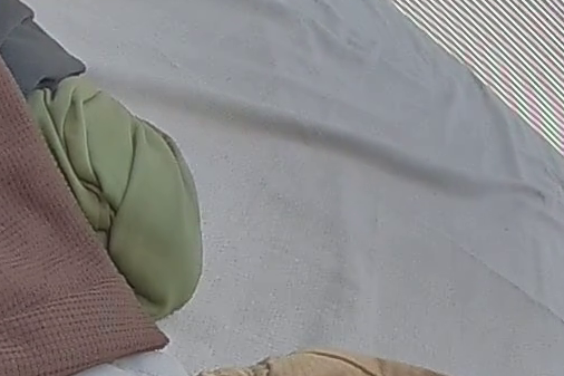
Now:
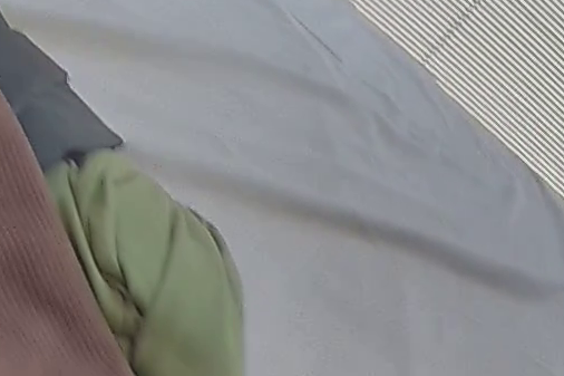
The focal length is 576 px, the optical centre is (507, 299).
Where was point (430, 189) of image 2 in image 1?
[370, 96]
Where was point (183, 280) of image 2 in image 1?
[146, 182]
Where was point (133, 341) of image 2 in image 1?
[109, 234]
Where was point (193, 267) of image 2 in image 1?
[153, 171]
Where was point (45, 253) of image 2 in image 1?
[34, 166]
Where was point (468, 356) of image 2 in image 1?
[403, 246]
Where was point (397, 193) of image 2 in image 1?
[337, 101]
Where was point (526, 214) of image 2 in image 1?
[466, 118]
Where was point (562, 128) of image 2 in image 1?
[505, 34]
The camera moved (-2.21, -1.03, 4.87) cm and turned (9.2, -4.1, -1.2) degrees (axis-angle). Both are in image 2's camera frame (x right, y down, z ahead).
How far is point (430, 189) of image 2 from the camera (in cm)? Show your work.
In image 1: (370, 96)
Lens distortion: too large to triangulate
Depth ≈ 58.5 cm
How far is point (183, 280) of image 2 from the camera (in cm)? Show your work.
In image 1: (146, 182)
Lens distortion: too large to triangulate
Depth ≈ 20.4 cm
